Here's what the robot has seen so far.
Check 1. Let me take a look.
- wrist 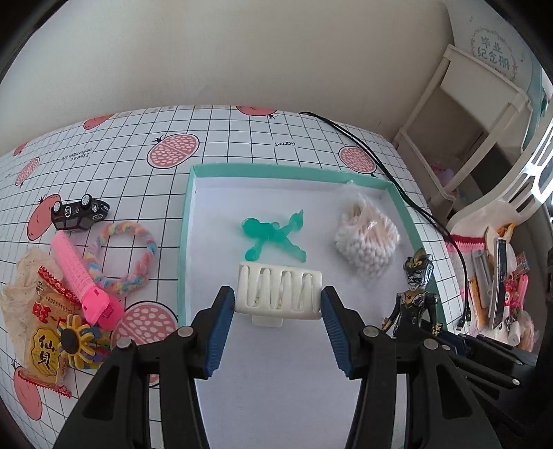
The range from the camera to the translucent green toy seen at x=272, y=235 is 179 millimeters.
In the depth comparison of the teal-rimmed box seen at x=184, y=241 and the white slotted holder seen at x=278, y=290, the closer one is the white slotted holder.
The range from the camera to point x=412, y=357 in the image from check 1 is 60 millimeters.
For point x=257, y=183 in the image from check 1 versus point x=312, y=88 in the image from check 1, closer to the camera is point x=257, y=183 in the image from check 1.
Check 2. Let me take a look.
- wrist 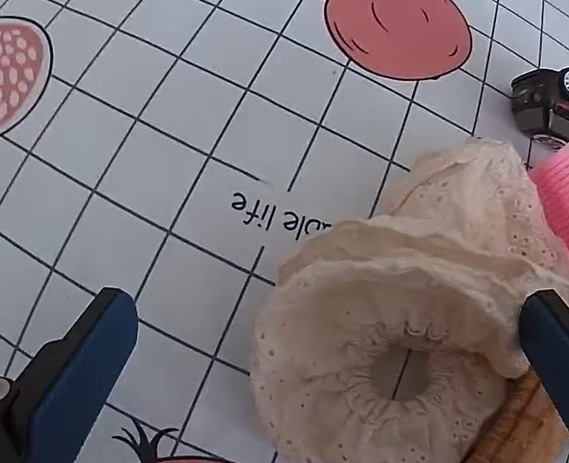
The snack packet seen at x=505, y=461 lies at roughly 106 millimeters from the camera.
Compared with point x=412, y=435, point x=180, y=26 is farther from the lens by 47 millimeters.
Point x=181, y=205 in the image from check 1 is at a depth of 189 millimeters.
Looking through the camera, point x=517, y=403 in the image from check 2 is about 115 millimeters away.
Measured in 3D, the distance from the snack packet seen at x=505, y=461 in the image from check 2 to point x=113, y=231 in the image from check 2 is 137 millimeters.
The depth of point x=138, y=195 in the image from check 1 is 184 millimeters.
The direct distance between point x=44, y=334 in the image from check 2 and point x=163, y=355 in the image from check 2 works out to 40 millimeters.
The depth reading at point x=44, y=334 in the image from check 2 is 129 millimeters.
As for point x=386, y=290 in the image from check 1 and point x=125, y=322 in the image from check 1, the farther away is point x=386, y=290 in the image from check 1.
